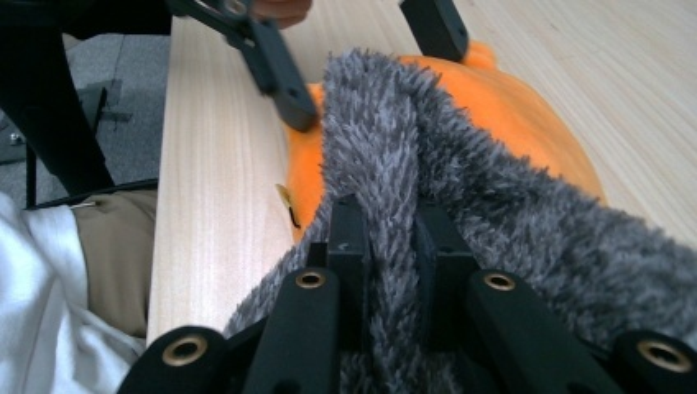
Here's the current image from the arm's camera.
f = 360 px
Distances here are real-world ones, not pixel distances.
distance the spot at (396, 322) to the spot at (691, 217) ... 242 mm
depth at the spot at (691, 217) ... 212 mm
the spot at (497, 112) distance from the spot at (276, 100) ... 79 mm
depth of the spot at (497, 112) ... 102 mm
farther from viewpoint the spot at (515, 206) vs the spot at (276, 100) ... The spot at (276, 100)
